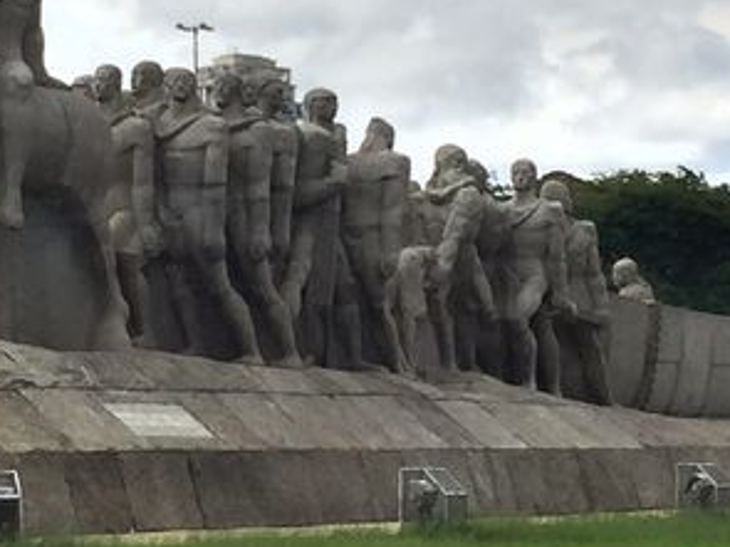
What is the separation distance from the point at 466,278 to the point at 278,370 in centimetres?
550

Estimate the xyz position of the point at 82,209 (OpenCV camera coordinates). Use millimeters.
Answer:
(-2291, -520, 22803)

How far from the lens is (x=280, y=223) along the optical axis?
26021mm

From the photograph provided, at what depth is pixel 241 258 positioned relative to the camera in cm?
2549

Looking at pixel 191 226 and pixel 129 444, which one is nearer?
pixel 129 444

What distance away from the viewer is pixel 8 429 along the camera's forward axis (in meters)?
18.6

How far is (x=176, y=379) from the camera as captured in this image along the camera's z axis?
2233cm

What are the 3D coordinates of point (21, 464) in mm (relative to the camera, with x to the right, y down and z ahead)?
(-2215, 1228, 18143)

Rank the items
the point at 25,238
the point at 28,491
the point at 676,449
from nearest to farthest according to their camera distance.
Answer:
the point at 28,491, the point at 25,238, the point at 676,449

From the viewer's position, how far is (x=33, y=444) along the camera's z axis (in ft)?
60.8

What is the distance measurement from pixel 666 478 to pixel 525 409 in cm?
154

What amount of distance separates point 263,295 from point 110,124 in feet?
9.20

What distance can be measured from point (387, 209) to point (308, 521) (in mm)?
7204

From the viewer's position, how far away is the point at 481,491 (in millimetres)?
24238

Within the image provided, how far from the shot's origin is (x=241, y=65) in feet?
86.8

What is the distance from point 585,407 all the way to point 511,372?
4.66 ft

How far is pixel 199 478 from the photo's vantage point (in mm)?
19986

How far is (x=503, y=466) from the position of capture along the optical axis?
82.1 ft

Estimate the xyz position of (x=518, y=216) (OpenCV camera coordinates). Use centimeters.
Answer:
(167, -62, 3083)

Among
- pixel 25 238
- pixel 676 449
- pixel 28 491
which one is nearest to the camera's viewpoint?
pixel 28 491

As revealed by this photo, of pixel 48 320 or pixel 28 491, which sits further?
pixel 48 320

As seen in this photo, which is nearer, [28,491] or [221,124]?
[28,491]

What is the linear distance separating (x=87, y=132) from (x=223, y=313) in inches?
132
